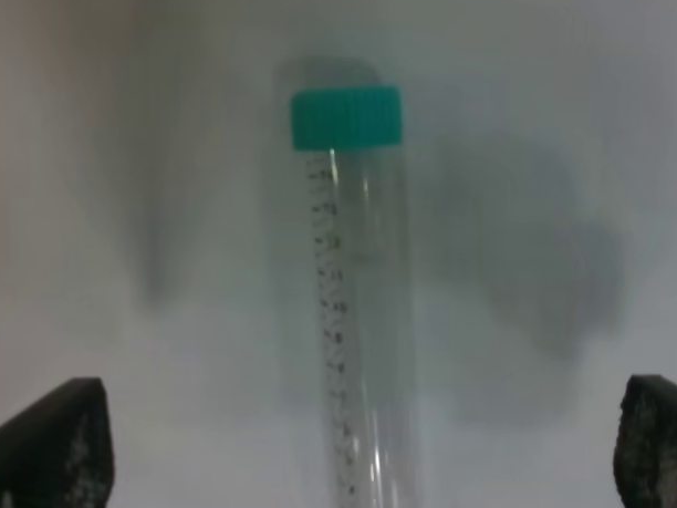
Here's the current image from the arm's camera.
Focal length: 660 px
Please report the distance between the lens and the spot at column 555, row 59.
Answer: about 15.1 centimetres
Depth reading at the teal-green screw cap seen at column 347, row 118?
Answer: about 14.2 centimetres
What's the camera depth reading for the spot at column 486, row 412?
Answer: about 16.4 centimetres
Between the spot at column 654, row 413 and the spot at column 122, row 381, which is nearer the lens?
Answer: the spot at column 654, row 413
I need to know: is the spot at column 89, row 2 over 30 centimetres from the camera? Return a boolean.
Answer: false
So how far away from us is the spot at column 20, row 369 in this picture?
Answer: about 16.5 centimetres
